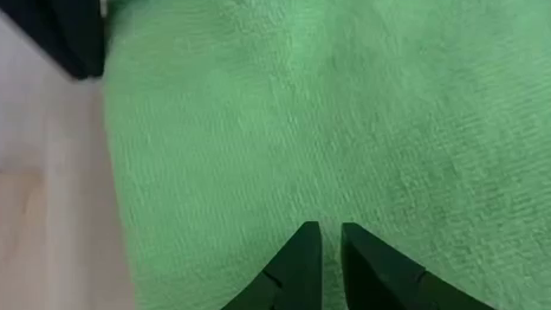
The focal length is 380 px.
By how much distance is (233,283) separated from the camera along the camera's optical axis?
0.118 m

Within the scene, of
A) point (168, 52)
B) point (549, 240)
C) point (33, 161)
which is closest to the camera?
point (549, 240)

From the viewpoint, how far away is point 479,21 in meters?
0.132

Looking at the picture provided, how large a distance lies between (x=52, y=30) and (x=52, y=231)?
0.278 ft

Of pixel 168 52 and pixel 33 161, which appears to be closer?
pixel 168 52

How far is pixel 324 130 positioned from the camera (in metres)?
0.128

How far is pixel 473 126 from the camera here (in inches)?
4.79

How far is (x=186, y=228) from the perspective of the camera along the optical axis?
0.408 ft

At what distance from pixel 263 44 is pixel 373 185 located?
0.207 feet

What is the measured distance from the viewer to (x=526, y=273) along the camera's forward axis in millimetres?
107

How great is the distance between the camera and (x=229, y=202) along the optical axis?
0.412 ft

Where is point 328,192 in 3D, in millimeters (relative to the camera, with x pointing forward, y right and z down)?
(122, 17, 12)

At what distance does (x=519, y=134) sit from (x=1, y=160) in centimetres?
20.2

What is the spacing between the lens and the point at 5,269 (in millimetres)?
159

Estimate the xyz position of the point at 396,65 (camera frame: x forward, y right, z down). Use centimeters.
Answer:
(13.1, 4.2, -3.1)

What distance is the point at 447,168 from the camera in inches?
4.66

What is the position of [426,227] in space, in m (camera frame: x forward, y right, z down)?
(0.114, 0.046, 0.022)

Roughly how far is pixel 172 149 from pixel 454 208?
9.3 cm

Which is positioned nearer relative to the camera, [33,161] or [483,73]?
[483,73]

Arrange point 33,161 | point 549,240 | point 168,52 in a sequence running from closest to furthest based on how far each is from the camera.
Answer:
point 549,240
point 168,52
point 33,161

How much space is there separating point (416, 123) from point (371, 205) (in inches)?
1.22

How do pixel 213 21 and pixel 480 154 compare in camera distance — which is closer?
pixel 480 154

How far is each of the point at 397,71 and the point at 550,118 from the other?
0.052 metres
